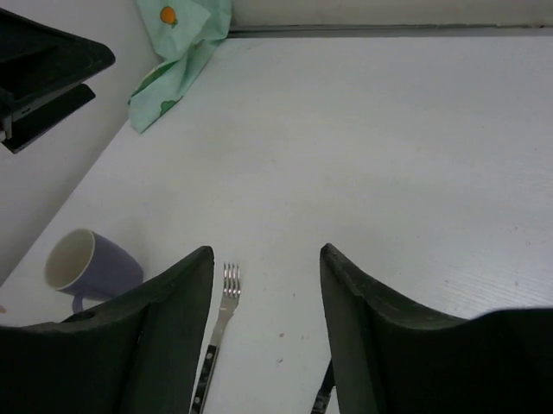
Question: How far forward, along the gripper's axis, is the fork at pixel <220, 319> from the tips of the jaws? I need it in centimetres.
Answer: That'd be 8.4 cm.

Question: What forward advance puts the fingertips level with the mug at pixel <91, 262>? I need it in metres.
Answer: Roughly 0.131 m.

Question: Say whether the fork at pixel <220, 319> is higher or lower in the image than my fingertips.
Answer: In the image, the fork at pixel <220, 319> appears lower than the fingertips.

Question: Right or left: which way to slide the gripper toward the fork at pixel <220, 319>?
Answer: I'm going with left.

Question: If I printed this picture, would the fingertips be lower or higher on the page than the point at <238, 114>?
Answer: The fingertips are lower in the picture.

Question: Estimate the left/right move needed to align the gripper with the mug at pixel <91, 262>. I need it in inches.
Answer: Something like 8.5 in left.

